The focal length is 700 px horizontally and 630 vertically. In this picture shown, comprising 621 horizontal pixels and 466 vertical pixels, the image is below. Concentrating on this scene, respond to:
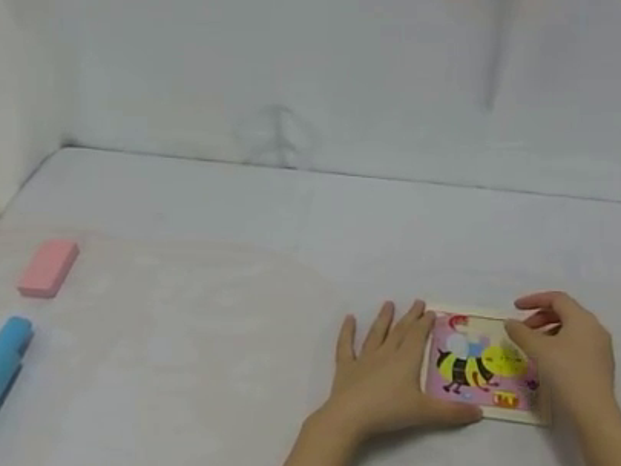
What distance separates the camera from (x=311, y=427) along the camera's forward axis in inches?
19.50

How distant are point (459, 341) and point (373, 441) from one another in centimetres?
11.9

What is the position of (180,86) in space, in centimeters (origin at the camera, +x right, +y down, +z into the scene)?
(-12.3, -15.9, 69.5)

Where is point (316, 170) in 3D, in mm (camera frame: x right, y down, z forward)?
(9, -76, 769)

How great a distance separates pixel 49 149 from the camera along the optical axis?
0.79m

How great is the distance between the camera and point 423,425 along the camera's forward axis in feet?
1.71

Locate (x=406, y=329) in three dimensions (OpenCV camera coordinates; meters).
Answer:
(0.081, 0.089, 0.580)

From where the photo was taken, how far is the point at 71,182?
76.4cm

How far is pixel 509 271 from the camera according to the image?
641 millimetres

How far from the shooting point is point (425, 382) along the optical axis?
55.6 centimetres

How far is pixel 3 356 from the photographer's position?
590mm

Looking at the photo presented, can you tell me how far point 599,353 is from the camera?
0.49m

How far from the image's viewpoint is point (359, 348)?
57.7cm
